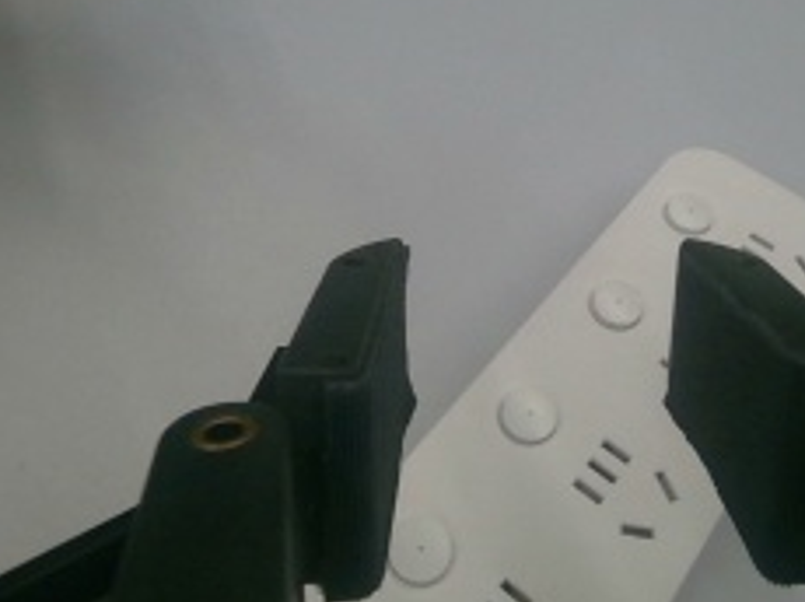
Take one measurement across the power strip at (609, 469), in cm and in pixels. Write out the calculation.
Actual size ≈ 6.6 cm
Edges: (476, 380), (706, 534)
Apparent size = √((706 - 476)² + (534 - 380)²) = 277 px
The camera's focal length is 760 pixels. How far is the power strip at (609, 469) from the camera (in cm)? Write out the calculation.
Distance from the camera = focal length · actual size / apparent size = 760 · 6.6 / 277 = 18.1 cm
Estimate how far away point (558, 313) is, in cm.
21.0
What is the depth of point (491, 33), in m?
0.320
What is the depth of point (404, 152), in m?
0.280
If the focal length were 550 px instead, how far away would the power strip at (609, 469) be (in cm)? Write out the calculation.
Distance from the camera = focal length · actual size / apparent size = 550 · 6.6 / 277 = 13.1 cm
